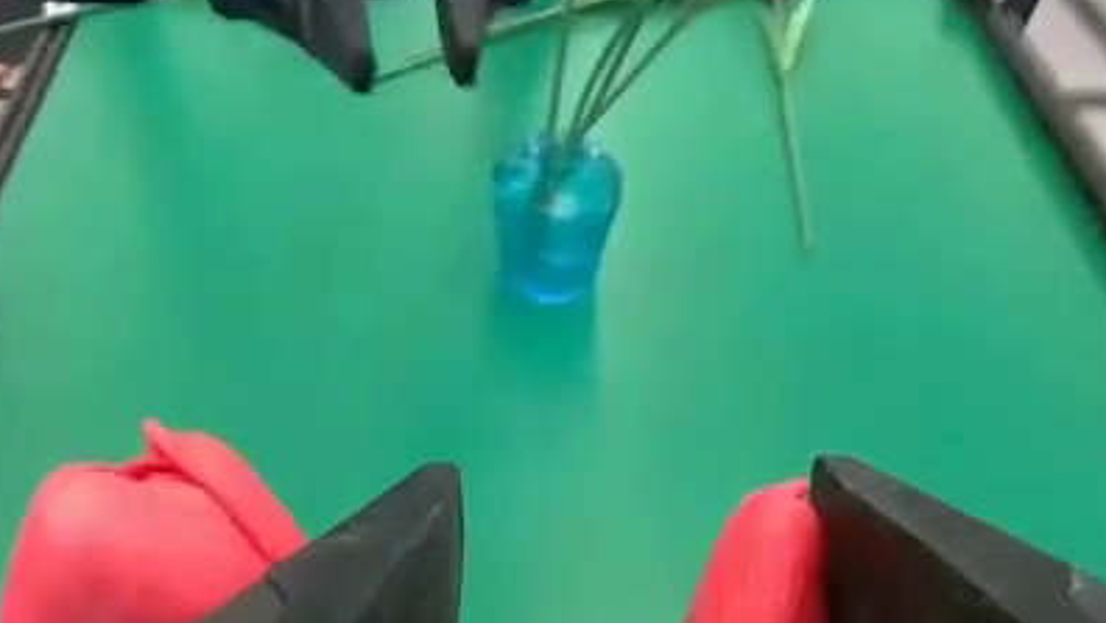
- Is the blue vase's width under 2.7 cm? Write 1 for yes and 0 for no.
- 0
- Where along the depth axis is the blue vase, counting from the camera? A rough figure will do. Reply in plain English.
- The camera is 48 cm from the blue vase.
